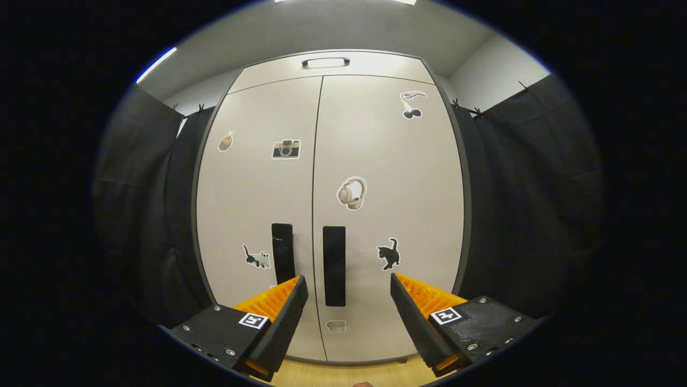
> Along the viewing direction, how far away is the black cat seen at [389, 253]? Report lengths in cm. Round it. Just the number.
25
> Next, the distance between the point at [248, 307] and the black cat seen at [389, 253]. Report lengths in cm. Round it. Just the number.
23
> Depth-wise, which is further back, the point at [248, 307] or the point at [224, 120]?
point at [224, 120]
> Depth to the point at [415, 288], please. Report lengths in cm. Round it. Just the number.
11
> What distance is the point at [443, 121] from the camera at? Report lengths in cm. Round it. Just the number.
27
